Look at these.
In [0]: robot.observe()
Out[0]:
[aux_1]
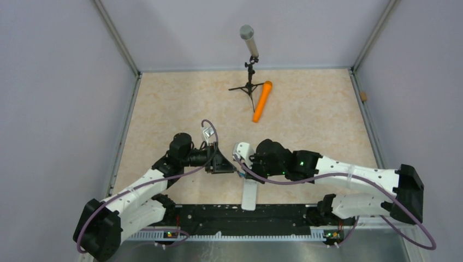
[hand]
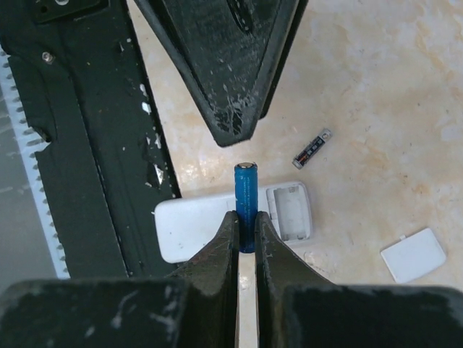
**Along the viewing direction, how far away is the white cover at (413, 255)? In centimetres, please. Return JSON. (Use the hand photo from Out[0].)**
{"estimate_cm": 26.0}

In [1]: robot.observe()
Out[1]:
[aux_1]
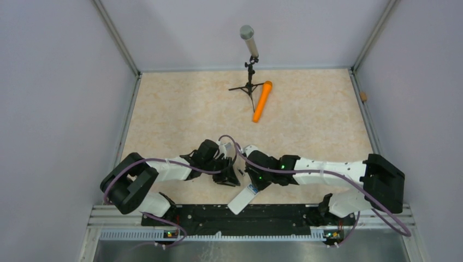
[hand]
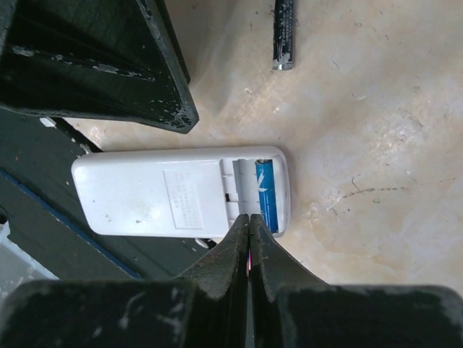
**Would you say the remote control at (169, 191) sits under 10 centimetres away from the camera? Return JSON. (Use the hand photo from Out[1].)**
{"estimate": false}

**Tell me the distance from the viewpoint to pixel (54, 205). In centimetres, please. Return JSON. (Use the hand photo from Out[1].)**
{"estimate_cm": 23.8}

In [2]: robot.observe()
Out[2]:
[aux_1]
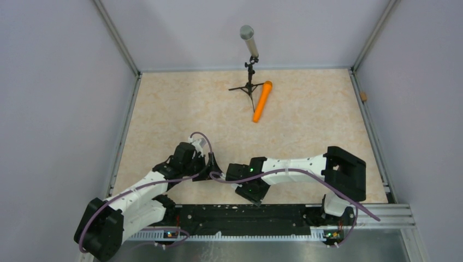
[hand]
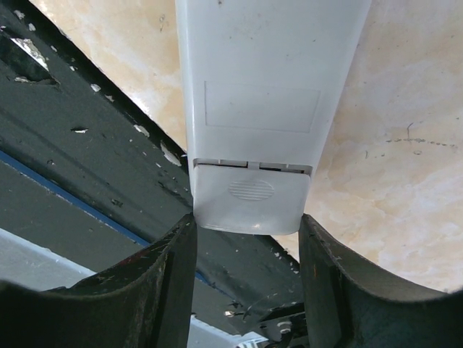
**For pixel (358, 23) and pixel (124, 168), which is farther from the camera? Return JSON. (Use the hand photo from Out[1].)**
{"estimate": "pixel (124, 168)"}

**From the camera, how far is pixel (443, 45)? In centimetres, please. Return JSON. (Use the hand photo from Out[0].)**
{"estimate_cm": 25.8}

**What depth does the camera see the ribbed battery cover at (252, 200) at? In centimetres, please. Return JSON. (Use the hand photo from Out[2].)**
{"estimate_cm": 13.4}

